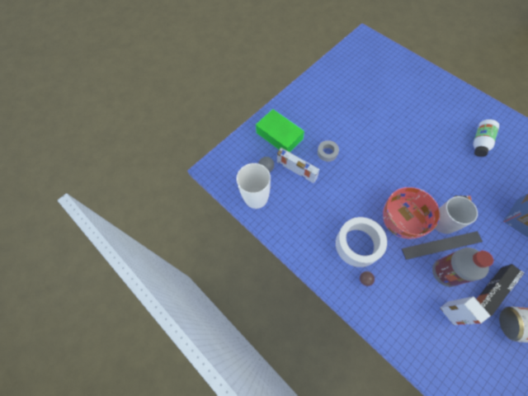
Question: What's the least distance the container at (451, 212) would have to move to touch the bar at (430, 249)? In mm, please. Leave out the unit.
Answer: 9

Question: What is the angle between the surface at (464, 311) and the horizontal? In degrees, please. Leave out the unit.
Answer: 89

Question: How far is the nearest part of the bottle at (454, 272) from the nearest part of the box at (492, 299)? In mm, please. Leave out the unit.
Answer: 44

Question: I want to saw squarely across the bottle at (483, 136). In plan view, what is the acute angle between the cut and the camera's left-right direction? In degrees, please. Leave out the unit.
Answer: 32

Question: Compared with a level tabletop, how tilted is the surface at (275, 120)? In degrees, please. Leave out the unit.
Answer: 0

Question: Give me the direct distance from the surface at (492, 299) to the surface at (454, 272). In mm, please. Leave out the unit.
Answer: 110

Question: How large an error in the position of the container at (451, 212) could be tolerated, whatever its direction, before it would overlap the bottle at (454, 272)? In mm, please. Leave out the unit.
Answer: 57

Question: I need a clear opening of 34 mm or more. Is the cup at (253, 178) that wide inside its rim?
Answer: Yep

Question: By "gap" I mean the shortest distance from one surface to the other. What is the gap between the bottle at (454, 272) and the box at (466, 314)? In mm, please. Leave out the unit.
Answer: 32

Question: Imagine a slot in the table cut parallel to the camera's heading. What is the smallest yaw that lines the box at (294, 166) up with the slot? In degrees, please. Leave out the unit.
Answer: 51

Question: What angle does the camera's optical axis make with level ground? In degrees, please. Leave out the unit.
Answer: 66

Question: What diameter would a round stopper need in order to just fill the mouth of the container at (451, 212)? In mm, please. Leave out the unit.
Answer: 62

